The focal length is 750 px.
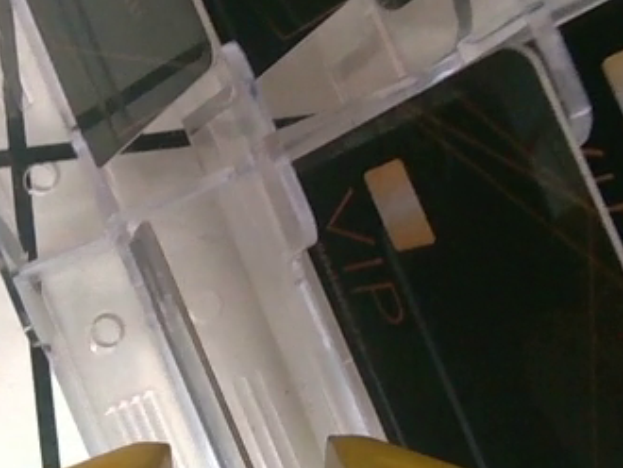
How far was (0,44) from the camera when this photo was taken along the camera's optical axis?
15.6 centimetres

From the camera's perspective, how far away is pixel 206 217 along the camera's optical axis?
0.523 ft

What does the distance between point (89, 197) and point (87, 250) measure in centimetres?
1.2

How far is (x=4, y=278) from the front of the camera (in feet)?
0.52

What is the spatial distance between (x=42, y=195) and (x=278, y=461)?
0.08 metres

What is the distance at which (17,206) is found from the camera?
15.7cm

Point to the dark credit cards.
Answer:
(497,368)

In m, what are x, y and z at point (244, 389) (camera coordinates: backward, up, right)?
(-0.161, -0.033, -0.015)

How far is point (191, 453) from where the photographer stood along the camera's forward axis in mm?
161

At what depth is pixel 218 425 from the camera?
16.0cm

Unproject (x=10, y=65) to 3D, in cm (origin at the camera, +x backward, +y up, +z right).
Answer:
(-15.7, 3.7, -6.6)

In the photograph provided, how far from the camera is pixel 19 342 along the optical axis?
15.7 centimetres

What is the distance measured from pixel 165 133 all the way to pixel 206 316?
41 mm

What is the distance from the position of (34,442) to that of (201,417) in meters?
0.04

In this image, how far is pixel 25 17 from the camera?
15.1 centimetres
